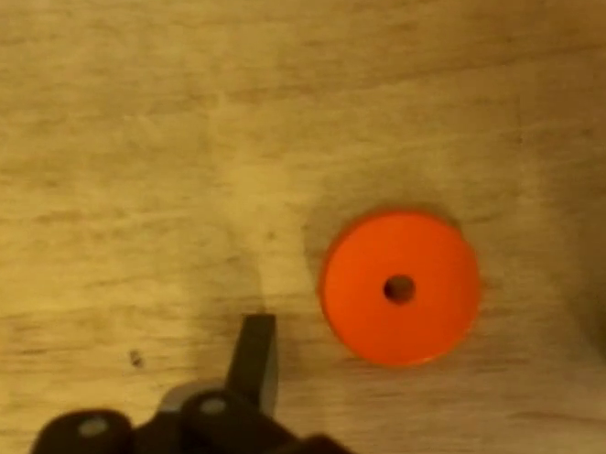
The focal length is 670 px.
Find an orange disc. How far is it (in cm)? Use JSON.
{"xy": [400, 274], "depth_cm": 15.1}
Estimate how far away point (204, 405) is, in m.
0.113
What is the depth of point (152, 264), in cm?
16.0
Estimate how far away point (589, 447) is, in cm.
17.1
